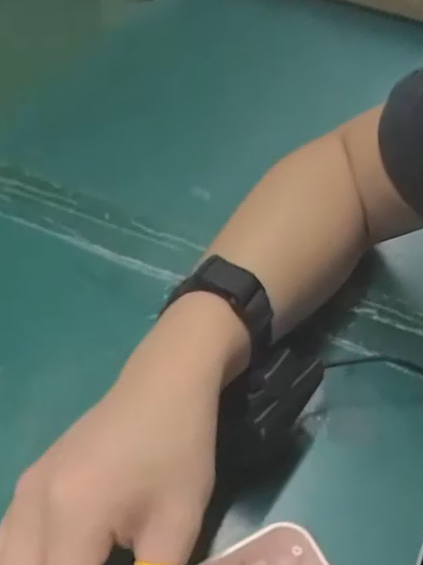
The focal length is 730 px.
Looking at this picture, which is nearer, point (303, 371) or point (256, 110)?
point (303, 371)

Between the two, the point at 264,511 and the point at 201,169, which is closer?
the point at 264,511

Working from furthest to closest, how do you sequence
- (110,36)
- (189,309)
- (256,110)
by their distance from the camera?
(256,110) > (110,36) > (189,309)

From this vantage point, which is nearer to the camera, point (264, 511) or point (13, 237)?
point (264, 511)

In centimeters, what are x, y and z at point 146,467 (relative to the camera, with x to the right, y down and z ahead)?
(-2.6, 7.5, 29.1)

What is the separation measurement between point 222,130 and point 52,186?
1.243 ft

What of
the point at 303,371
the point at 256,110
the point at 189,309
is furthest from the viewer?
the point at 256,110

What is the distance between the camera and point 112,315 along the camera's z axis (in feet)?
1.640

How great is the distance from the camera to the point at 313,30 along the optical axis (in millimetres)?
839

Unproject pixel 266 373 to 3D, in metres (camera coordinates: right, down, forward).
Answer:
(0.030, 0.049, 0.385)

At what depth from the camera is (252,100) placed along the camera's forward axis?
903mm

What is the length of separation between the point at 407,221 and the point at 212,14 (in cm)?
45.9

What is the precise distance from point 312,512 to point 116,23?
1.961ft

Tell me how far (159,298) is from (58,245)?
0.089 meters

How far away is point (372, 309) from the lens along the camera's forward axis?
19.67 inches

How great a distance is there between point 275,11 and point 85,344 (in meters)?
0.521

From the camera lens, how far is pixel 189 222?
0.563 m

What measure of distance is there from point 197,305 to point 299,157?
14.8 cm

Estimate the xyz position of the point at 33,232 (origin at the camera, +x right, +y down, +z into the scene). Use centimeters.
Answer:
(-13.2, -3.6, 55.1)

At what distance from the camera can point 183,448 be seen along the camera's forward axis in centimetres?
30.2

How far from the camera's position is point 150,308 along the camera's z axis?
1.656ft

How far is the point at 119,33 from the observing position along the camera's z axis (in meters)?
0.818

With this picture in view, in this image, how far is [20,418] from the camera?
1.510 ft
